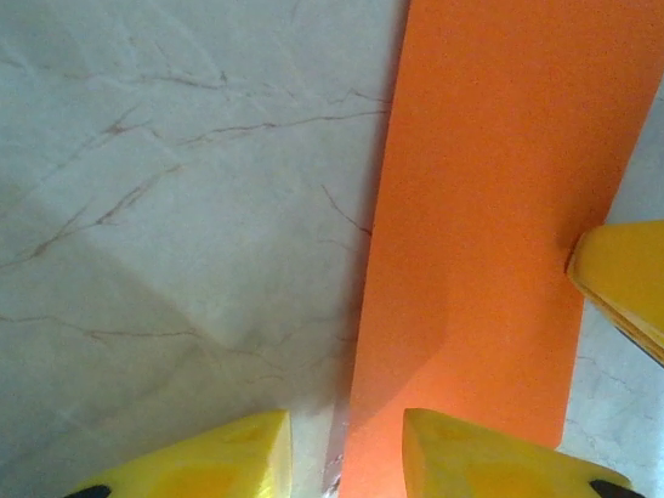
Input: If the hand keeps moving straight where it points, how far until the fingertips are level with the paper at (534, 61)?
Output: Roughly 4.9 cm ahead of the tips.
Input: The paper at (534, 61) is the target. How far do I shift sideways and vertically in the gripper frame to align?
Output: You'd move 4.3 cm right and 6.4 cm up.
